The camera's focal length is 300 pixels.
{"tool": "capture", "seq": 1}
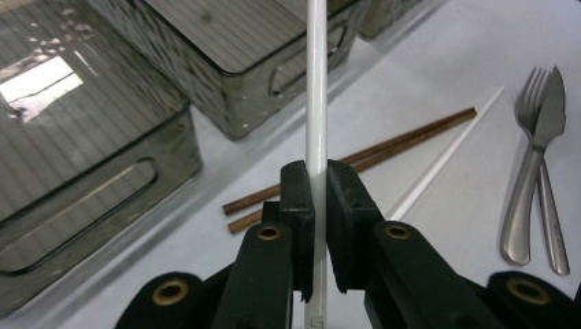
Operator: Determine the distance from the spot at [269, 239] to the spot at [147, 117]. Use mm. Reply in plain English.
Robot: Roughly 208 mm in a straight line.
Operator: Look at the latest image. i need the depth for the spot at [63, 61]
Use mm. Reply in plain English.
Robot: It's roughly 249 mm from the lens.
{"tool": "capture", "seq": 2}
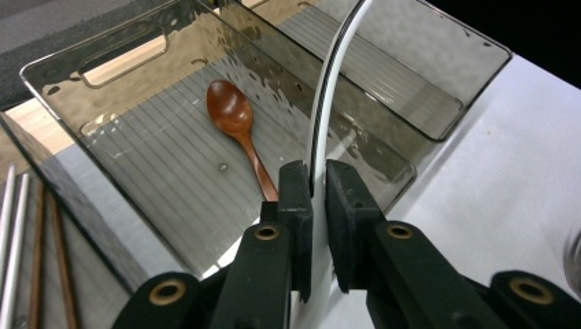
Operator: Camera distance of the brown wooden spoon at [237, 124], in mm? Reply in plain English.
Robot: Around 282 mm.
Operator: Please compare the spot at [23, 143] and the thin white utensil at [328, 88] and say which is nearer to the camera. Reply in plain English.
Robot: The closer one is the thin white utensil at [328, 88].
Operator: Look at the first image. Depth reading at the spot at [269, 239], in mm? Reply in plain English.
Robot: Roughly 69 mm from the viewpoint.
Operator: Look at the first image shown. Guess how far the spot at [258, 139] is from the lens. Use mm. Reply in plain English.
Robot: Approximately 242 mm.
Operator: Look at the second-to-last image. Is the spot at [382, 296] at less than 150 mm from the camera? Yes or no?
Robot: Yes.
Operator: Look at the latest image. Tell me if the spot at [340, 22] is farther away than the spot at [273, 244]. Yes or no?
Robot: Yes.
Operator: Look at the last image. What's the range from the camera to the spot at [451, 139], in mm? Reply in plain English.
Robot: Close to 321 mm.
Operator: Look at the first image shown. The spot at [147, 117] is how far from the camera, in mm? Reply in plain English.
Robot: 237 mm, roughly.
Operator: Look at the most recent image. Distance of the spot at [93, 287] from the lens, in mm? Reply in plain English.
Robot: Roughly 217 mm from the viewpoint.
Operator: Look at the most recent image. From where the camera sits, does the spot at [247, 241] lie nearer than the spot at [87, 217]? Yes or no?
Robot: Yes.
